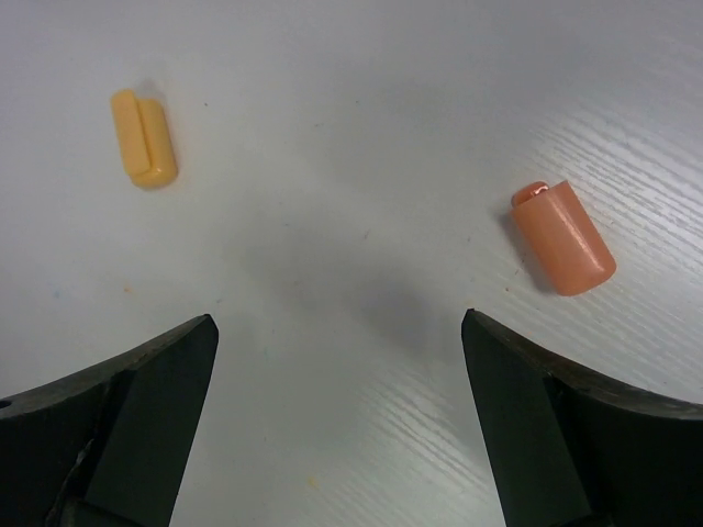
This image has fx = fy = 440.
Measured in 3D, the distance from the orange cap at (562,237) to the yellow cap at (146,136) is 0.188 metres.
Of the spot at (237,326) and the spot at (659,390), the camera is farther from the spot at (237,326).
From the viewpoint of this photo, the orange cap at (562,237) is 0.159 metres away.
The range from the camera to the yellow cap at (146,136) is 0.204 metres.
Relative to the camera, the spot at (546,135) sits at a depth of 0.170 metres.
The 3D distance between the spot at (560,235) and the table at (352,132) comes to 0.096 metres.
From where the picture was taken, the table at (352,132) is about 0.191 metres away.
